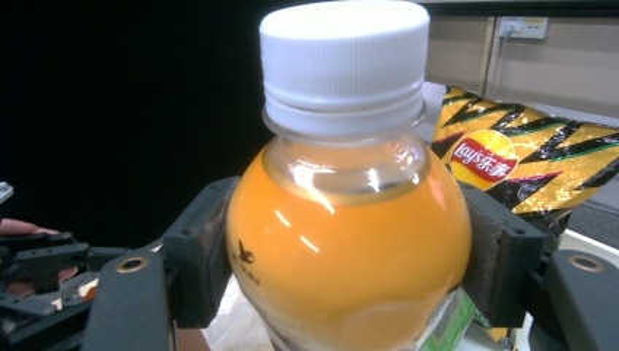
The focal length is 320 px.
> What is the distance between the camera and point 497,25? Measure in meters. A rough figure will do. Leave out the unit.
1.32
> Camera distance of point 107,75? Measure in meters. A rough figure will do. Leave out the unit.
0.82
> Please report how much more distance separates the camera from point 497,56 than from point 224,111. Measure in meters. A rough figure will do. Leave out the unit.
0.29
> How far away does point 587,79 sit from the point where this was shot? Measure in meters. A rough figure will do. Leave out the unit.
1.18
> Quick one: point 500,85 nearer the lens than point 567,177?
No.
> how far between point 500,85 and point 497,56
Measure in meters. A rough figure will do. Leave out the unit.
0.13
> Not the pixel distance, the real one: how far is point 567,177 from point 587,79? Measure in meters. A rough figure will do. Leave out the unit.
1.33
